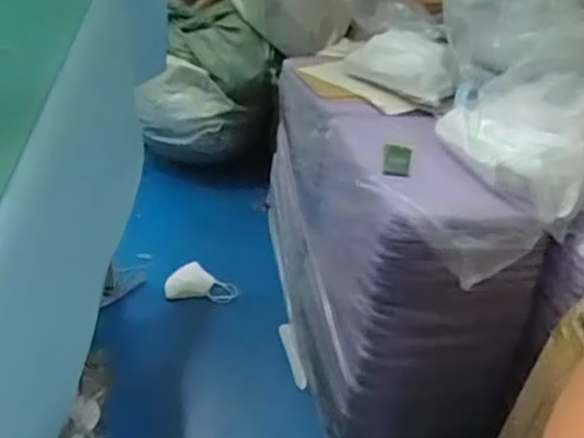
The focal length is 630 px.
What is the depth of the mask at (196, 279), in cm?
151.2
